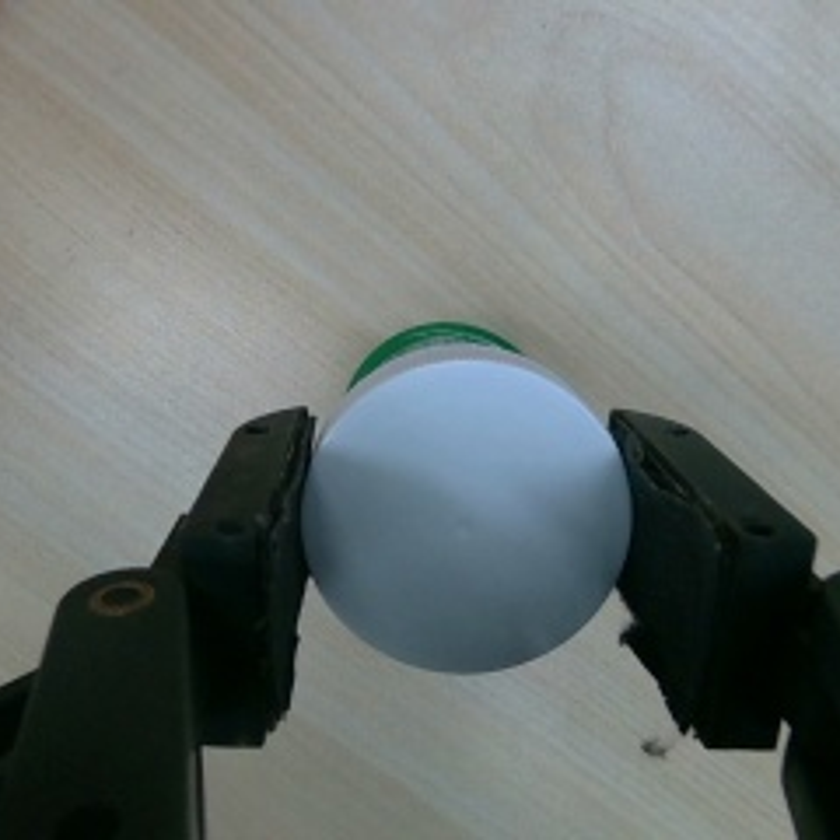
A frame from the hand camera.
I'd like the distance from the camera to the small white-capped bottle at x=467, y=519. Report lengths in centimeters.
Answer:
It's about 8.5 centimeters away.
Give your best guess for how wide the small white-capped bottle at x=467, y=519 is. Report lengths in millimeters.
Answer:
Maybe 37 millimeters.
